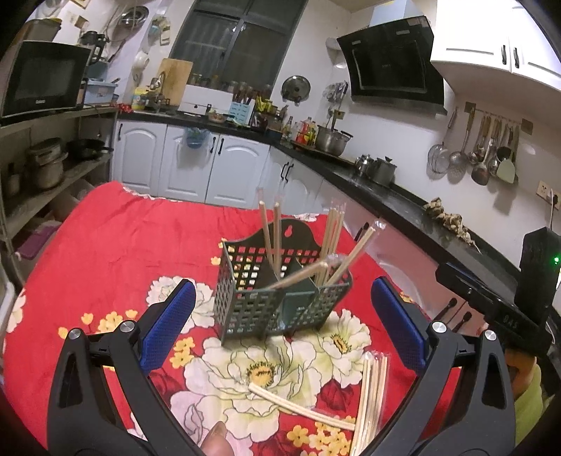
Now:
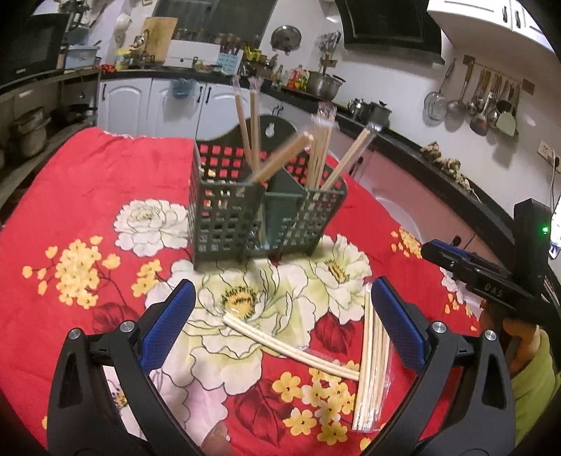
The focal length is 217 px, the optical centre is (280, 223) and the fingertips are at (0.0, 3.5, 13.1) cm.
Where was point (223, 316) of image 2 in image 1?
[248, 385]
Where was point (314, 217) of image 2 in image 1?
[323, 304]
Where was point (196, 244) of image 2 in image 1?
[226, 328]
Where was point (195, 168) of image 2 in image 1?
[226, 273]
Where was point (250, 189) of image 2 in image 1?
[273, 292]
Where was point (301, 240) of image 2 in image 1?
[312, 320]
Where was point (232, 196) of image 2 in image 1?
[258, 298]
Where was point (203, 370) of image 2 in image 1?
[234, 425]
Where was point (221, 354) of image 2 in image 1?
[248, 413]
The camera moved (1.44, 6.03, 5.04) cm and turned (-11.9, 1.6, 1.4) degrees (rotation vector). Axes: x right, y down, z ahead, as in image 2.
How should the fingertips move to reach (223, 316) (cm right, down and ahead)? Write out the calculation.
In image 1: (248, 385)
Lens distortion: noticeable, but triangulation still works here
Corrected for the turn = (248, 385) rotated by (11.9, -1.6, -1.4) degrees = (249, 325)
Shift in x = 249 − 223 = 26 px
Pixels from centre = 249 − 280 = -31 px
Depth = (focal length × move right − pixels from centre × move ahead) ÷ shift = (217 × 1.44 − (-31) × 5.04) ÷ 26 = (312.48 − (-156.24)) ÷ 26 = 468.72 ÷ 26 = 18.0 cm
Right of the camera ≈ -5.2 cm
Down from the camera ≈ 8.5 cm
Offset = (right, down, depth) − fingertips = (-5.2, 8.5, 18.0) − (0.0, 3.5, 13.1) = (-5.2, 5.0, 4.9) cm
Between the fingers? no
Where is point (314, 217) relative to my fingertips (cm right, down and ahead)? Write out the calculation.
In image 1: (323, 304)
Lens distortion: too large to triangulate
Depth by eye ≈ 26.6 cm
Right of the camera = (x − centre x) × depth ÷ focal length = (314 − 280) × 26.6 ÷ 217 = 4.2 cm
Down from the camera = (y − centre y) × depth ÷ focal length = (217 − 223) × 26.6 ÷ 217 = -0.7 cm
Offset = (right, down, depth) − fingertips = (4.2, -0.7, 26.6) − (0.0, 3.5, 13.1) = (4.2, -4.2, 13.5) cm
Between the fingers? no
